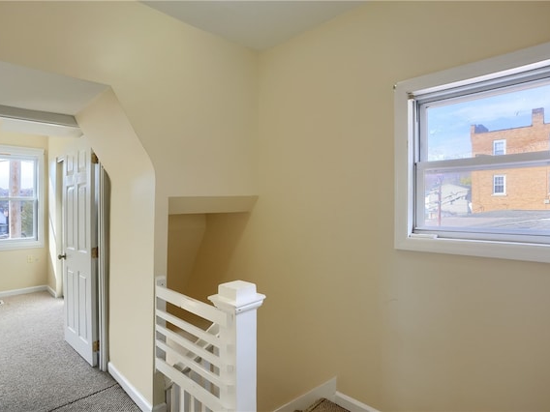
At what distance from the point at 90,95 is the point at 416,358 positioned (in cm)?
242

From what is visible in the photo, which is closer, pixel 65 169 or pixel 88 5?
pixel 88 5

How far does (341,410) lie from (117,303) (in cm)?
179

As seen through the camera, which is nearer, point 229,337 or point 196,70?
point 229,337

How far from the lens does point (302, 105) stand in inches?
89.7

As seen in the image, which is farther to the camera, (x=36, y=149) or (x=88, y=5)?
(x=36, y=149)

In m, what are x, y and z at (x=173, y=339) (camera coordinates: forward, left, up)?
(1.89, 0.59, -0.78)

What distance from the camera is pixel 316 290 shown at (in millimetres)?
2233

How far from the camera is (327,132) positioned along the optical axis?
2.13 metres

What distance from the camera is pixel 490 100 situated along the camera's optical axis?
5.33 ft

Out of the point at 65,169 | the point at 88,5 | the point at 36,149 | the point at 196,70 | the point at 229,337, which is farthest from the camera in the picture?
the point at 36,149

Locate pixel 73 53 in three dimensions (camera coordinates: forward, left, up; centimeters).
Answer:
(171, 106, 80)

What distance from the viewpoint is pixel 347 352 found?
6.76 ft

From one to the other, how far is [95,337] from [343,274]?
2.20m

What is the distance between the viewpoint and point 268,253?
8.42 ft

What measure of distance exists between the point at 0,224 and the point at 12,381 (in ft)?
9.93

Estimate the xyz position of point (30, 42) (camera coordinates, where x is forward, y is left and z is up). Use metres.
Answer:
(1.59, 1.19, 0.80)

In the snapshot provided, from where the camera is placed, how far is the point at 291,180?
2.37 m

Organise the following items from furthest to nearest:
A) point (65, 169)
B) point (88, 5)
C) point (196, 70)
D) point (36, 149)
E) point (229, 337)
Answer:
point (36, 149) > point (65, 169) > point (196, 70) > point (88, 5) > point (229, 337)

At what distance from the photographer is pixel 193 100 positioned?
2.22 metres

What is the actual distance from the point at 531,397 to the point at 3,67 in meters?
2.89

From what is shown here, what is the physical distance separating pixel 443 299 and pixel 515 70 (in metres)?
1.13

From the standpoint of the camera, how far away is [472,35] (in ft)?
5.14
